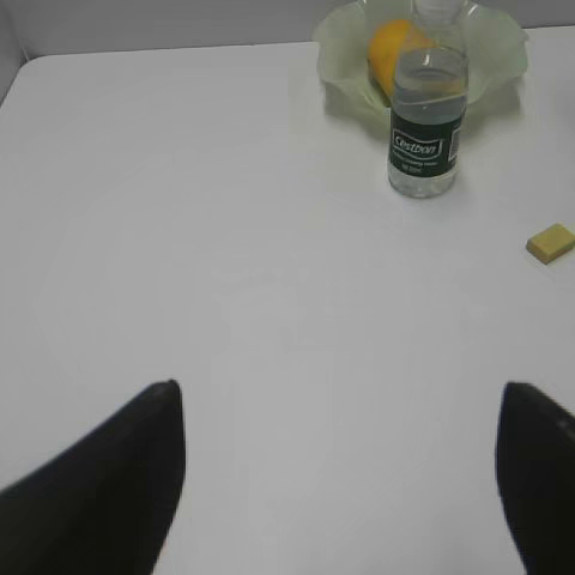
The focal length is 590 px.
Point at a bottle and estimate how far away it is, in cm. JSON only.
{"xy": [430, 68], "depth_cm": 42.7}
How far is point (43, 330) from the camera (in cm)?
42.4
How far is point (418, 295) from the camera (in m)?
0.436
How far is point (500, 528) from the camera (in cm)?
32.7
